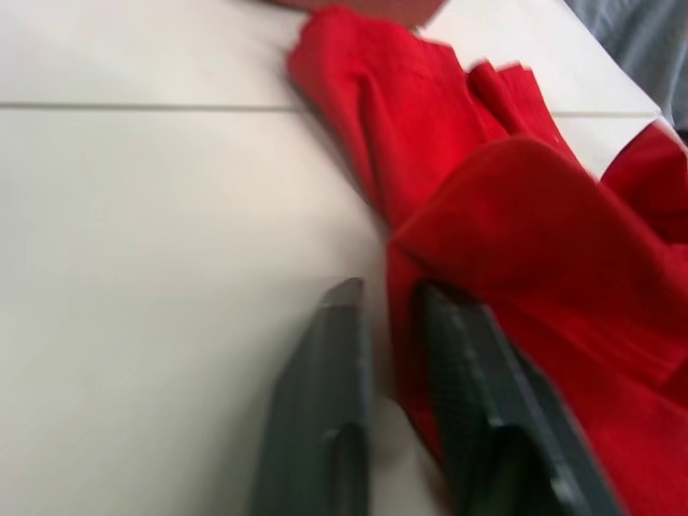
[request] For the spot at x=442, y=142 and the spot at x=674, y=280, which is farther from the camera?
[reply] spot at x=442, y=142
[request] For the spot at x=475, y=141 and the spot at x=513, y=160, which is farther from the camera?
[reply] spot at x=475, y=141
[request] What's the 3D distance the spot at x=471, y=214 to the spot at x=613, y=362? [cm] Just the number.
[reply] 4.7
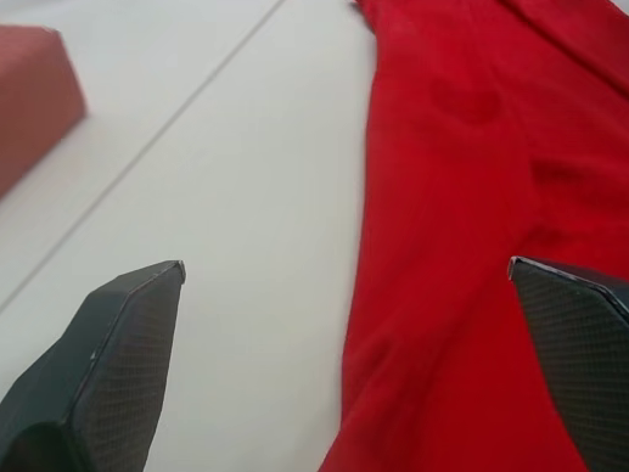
[request] For the spot at x=399, y=454 and the spot at x=146, y=382, which is farther from the camera?
[reply] spot at x=399, y=454
[request] For the spot at x=449, y=223 and the spot at x=159, y=281, which is farther from the camera?
[reply] spot at x=449, y=223
[request] What's the 3D distance the spot at x=146, y=382 to the spot at x=139, y=406? [cm] Just the number.
[reply] 0.4
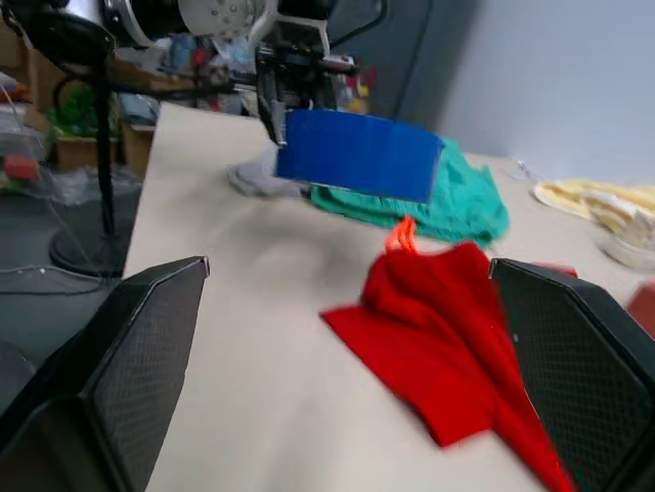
[request] For the spot at x=537, y=399 and the spot at x=336, y=153, which is farther from the camera?
[reply] spot at x=336, y=153
[request] For the spot at x=417, y=193 and the spot at x=140, y=26, which is farther from the camera?
[reply] spot at x=140, y=26
[request] What's the 3D distance the spot at x=316, y=439 to the spot at x=537, y=399? [cm] Just the number.
[reply] 15.1
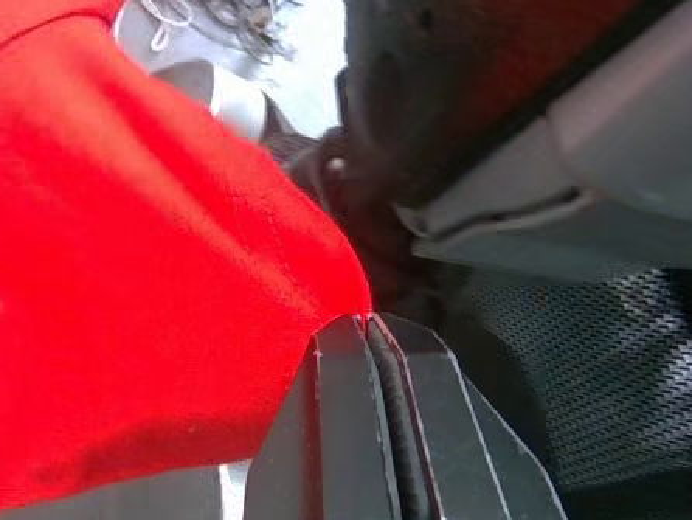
[request] For the spot at x=523, y=483 and the spot at x=221, y=287, which is farther from the camera?
[reply] spot at x=221, y=287
[request] For the spot at x=36, y=348 and the spot at x=258, y=97, which is farther from the camera?
[reply] spot at x=258, y=97
[request] What's the 3D distance the spot at x=36, y=348 to the spot at x=51, y=87? [cm] Just the number.
[reply] 5.4
